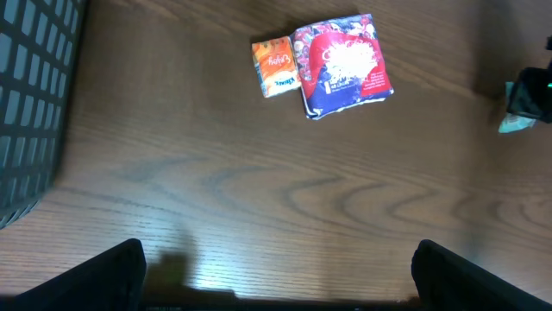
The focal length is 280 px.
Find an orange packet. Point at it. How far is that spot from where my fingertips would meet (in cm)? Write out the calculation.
Where the fingertips would meet: pixel (274, 255), depth ≈ 9.5 cm
Orange packet: pixel (272, 53), depth ≈ 38.9 cm
Forward = object depth − fingertip depth = 38.9 − 9.5 = 29.4 cm
Right of the fingertips ≈ -0.5 cm
Down from the fingertips ≈ -17.7 cm
Straight-line distance = √(forward² + right² + down²) = √(29.4² + (-0.5)² + (-17.7)²) = 34.3 cm
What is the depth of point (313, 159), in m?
0.444
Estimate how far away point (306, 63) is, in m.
0.382
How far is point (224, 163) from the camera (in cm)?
40.9
